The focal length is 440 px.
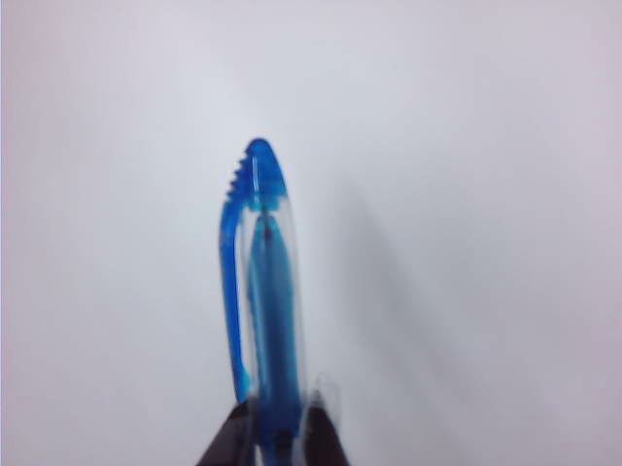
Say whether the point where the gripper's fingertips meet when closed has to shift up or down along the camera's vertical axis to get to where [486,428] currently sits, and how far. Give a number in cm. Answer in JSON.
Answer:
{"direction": "down", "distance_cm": 3.6}

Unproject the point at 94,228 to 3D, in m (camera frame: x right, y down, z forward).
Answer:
(-0.093, -0.001, 0.186)

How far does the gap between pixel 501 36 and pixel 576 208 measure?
61 mm

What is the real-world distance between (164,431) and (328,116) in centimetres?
15.0

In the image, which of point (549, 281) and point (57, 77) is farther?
point (57, 77)

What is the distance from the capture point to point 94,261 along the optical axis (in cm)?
18.9

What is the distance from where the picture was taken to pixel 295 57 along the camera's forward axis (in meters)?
0.15

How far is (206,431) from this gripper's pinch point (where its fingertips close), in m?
0.11

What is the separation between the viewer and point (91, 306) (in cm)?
19.2

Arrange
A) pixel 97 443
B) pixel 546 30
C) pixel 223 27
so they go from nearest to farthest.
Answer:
pixel 546 30 → pixel 223 27 → pixel 97 443

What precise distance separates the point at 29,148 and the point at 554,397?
0.745 feet

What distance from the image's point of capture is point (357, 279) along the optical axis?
0.17 m

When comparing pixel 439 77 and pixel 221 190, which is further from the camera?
pixel 221 190

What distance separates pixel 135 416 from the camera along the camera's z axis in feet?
0.64

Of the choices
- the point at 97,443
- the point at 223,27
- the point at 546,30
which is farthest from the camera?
the point at 97,443

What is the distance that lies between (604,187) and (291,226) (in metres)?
0.11

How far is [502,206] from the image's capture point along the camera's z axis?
15.2 centimetres

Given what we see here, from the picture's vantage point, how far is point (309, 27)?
5.98 inches

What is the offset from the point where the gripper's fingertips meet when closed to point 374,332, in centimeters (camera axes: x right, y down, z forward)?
(3.1, 0.1, 7.3)

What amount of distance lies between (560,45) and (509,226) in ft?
0.19

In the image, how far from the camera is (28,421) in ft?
0.68

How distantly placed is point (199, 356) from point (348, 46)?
0.13m

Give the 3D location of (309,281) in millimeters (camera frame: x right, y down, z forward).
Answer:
(-3, 19, 171)

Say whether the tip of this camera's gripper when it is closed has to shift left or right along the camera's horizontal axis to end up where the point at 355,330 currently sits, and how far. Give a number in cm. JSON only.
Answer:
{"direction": "right", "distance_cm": 2.4}

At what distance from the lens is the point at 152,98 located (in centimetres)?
17.0

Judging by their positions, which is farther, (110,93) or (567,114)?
(110,93)

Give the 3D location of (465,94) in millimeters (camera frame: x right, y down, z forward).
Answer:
(49, -45, 147)
